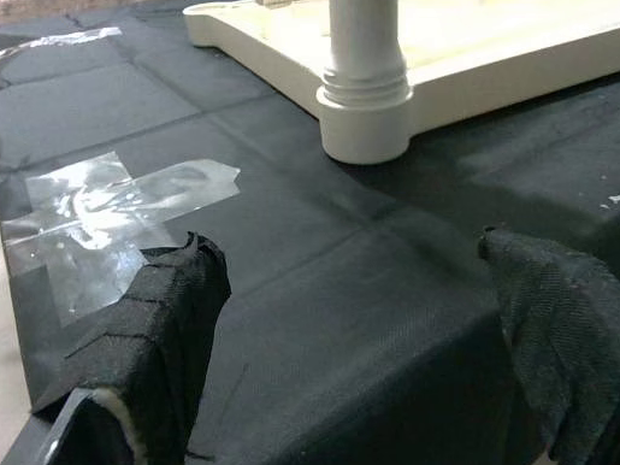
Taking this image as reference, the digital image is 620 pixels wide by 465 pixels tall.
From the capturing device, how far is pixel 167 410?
72 mm

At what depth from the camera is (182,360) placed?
0.077 m

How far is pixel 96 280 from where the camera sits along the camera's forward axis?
0.193 meters

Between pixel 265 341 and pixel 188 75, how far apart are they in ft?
1.061

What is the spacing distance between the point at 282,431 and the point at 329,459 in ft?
0.055

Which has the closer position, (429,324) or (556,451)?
(556,451)

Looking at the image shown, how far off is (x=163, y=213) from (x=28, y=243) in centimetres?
5.9

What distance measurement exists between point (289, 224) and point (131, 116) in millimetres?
192

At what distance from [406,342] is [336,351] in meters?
0.022

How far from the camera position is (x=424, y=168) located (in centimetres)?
23.9

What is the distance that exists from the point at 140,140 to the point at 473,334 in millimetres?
234

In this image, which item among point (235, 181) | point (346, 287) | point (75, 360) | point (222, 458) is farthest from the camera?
point (235, 181)

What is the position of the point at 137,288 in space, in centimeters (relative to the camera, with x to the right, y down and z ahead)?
(-2.8, 0.9, 7.9)

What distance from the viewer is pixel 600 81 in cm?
30.7

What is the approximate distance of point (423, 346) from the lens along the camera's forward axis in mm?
151

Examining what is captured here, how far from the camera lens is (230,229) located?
212 millimetres

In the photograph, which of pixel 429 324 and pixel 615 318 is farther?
pixel 429 324

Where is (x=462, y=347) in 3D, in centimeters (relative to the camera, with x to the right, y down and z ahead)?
(4.8, 3.6, 15.4)

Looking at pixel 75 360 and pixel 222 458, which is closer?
pixel 75 360

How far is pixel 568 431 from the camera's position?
0.073 metres

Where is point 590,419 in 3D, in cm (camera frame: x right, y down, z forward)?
(3.9, 2.6, 6.8)

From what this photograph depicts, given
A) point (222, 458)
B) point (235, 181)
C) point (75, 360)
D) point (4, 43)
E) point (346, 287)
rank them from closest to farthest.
point (75, 360), point (222, 458), point (346, 287), point (235, 181), point (4, 43)

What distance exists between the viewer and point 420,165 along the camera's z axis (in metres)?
0.242
